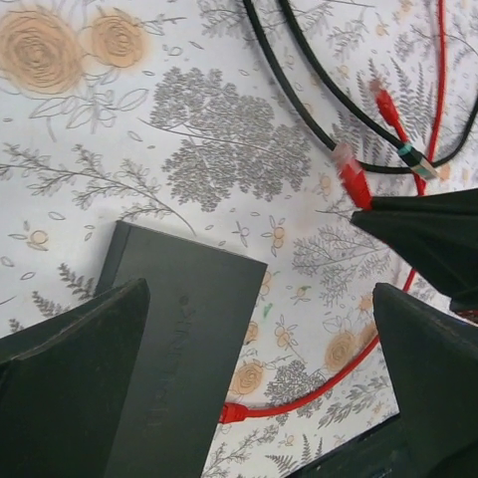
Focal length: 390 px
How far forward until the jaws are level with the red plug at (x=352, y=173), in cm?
approx. 8.8 cm
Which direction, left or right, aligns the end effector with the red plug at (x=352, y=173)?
right
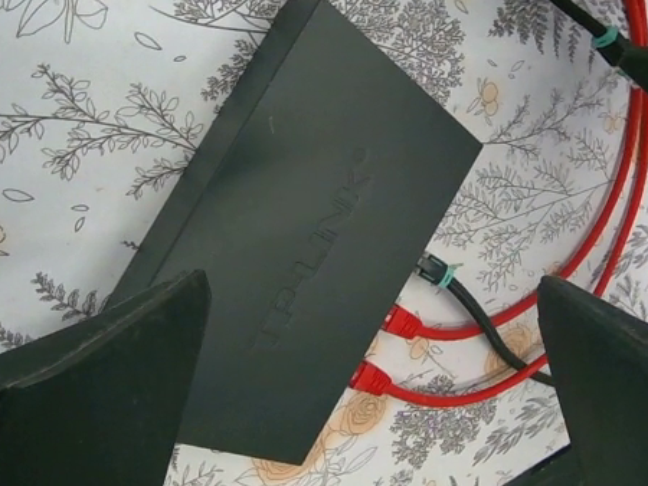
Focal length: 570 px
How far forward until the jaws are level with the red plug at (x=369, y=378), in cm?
approx. 2.7 cm
